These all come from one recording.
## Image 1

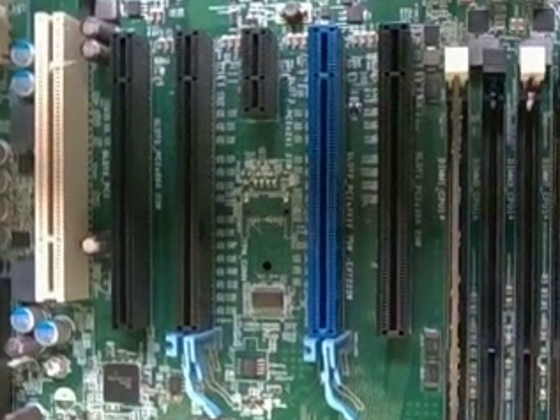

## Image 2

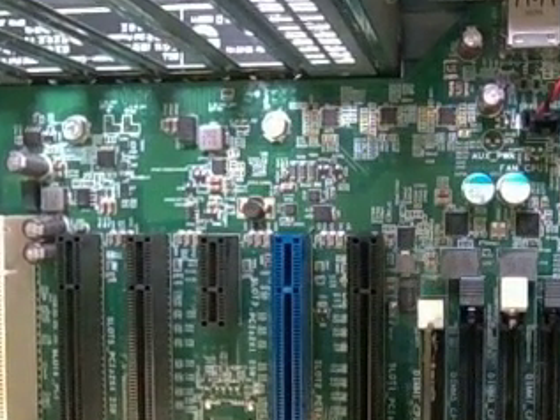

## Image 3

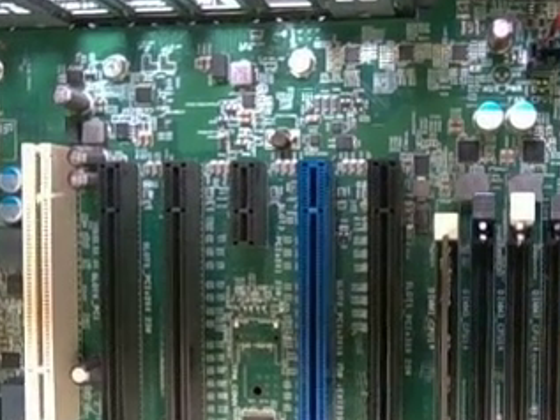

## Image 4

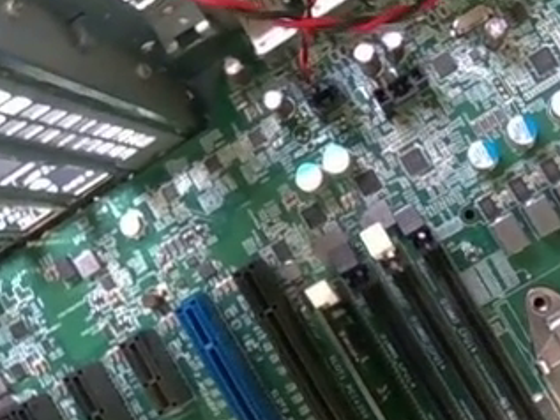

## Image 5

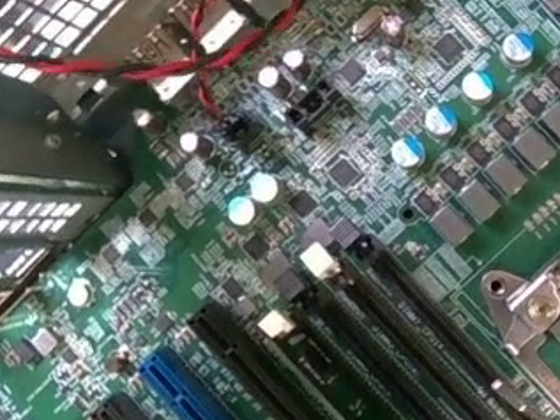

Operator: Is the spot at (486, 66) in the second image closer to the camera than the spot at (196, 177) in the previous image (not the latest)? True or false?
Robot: True
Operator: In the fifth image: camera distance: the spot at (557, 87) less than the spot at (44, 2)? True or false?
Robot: False
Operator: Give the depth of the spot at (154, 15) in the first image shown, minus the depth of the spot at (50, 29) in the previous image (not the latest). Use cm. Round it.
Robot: 7 centimeters
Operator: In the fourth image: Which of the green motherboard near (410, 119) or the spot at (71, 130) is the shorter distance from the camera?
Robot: The spot at (71, 130)
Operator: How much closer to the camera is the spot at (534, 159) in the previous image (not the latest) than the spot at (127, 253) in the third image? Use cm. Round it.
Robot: 3 centimeters
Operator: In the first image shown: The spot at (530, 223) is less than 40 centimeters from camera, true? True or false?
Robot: True
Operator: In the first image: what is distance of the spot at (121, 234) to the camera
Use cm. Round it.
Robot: Approximately 22 centimeters
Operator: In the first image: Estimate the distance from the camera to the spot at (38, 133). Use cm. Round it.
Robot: Approximately 22 centimeters
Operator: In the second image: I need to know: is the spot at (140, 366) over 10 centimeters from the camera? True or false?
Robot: True
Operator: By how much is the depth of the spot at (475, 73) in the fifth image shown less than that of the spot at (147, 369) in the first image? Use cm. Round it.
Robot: 4 centimeters
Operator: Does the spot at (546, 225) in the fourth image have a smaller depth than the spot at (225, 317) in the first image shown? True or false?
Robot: True
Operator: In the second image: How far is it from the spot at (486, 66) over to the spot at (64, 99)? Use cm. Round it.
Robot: Approximately 12 centimeters
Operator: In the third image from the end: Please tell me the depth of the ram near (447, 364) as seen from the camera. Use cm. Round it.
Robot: Approximately 20 centimeters
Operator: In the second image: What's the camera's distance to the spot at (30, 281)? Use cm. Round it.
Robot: Approximately 21 centimeters
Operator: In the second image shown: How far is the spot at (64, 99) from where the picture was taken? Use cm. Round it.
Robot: Approximately 21 centimeters
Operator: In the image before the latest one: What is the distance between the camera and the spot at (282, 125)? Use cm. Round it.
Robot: Approximately 21 centimeters
